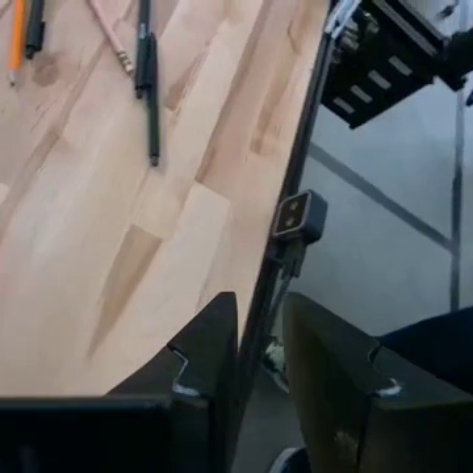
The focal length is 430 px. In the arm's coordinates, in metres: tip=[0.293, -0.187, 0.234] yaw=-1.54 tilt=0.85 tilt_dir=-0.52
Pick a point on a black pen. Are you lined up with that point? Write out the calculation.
Black pen: at (154, 130)
Going straight down, the gripper lands at: (68, 365)
Offset right in the picture ≈ 0.049 m
Offset up in the picture ≈ 0.212 m
Picture right, in the arm's axes = (cos(yaw), sin(yaw)) = (cos(-1.54), sin(-1.54)) = (0.031, -1.000)
Picture up, in the arm's axes = (-sin(yaw), cos(yaw)) = (1.000, 0.031)
Move = offset right · picture right + offset up · picture up = 0.049 · (0.031, -1.000) + 0.212 · (1.000, 0.031) = (0.214, -0.042) m
Goal = tip + move = (0.293, -0.187) + (0.214, -0.042) = (0.507, -0.229) m
Distance to move = √(0.214² + (-0.042)²) = 0.218 m
Lined up (within 0.02 m)? 0.218 ≥ 0.02, so no
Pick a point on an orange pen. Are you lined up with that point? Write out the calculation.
Orange pen: at (17, 41)
Going straight down, the gripper lands at: (68, 365)
Offset right in the picture ≈ -0.076 m
Offset up in the picture ≈ 0.257 m
Picture right, in the arm's axes = (cos(yaw), sin(yaw)) = (cos(-1.54), sin(-1.54)) = (0.031, -1.000)
Picture up, in the arm's axes = (-sin(yaw), cos(yaw)) = (1.000, 0.031)
Move = offset right · picture right + offset up · picture up = -0.076 · (0.031, -1.000) + 0.257 · (1.000, 0.031) = (0.255, 0.084) m
Goal = tip + move = (0.293, -0.187) + (0.255, 0.084) = (0.548, -0.103) m
Distance to move = √(0.255² + 0.084²) = 0.268 m
Lined up (within 0.02 m)? 0.268 ≥ 0.02, so no
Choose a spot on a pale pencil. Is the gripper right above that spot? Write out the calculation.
Pale pencil: at (122, 54)
Going straight down, the gripper lands at: (68, 365)
Offset right in the picture ≈ 0.012 m
Offset up in the picture ≈ 0.285 m
Picture right, in the arm's axes = (cos(yaw), sin(yaw)) = (cos(-1.54), sin(-1.54)) = (0.031, -1.000)
Picture up, in the arm's axes = (-sin(yaw), cos(yaw)) = (1.000, 0.031)
Move = offset right · picture right + offset up · picture up = 0.012 · (0.031, -1.000) + 0.285 · (1.000, 0.031) = (0.285, -0.003) m
Goal = tip + move = (0.293, -0.187) + (0.285, -0.003) = (0.578, -0.190) m
Distance to move = √(0.285² + (-0.003)²) = 0.285 m
Lined up (within 0.02 m)? 0.285 ≥ 0.02, so no
